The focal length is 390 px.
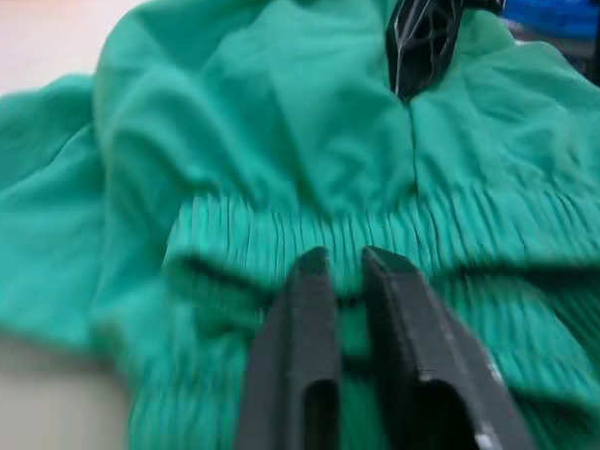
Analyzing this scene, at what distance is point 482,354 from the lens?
61mm

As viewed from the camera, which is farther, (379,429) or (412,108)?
(412,108)

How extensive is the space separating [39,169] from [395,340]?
0.454 ft

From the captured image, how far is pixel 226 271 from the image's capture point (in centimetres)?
9.1

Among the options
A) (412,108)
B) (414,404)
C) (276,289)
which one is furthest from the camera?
(412,108)

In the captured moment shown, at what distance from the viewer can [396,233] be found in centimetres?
10.2

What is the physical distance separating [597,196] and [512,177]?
22mm

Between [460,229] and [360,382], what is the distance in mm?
45

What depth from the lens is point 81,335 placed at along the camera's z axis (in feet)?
0.309

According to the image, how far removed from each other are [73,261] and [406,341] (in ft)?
0.310

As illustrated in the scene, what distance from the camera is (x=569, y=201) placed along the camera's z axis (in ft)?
0.333

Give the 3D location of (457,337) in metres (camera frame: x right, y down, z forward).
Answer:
(0.026, 0.018, 0.063)

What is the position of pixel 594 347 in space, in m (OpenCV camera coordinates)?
(0.067, 0.028, 0.087)

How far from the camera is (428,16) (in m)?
0.155

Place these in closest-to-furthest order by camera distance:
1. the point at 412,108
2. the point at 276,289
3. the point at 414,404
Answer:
the point at 414,404
the point at 276,289
the point at 412,108

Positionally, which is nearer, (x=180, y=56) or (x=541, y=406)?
(x=541, y=406)

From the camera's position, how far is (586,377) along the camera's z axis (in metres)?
0.078

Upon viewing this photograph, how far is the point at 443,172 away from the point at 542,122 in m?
0.048

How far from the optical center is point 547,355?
81mm

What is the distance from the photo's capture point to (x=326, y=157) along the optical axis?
0.372 feet

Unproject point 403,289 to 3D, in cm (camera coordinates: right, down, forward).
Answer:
(1.9, 1.2, 7.0)

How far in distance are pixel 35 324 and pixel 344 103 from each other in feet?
0.341

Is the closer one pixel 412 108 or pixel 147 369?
pixel 147 369
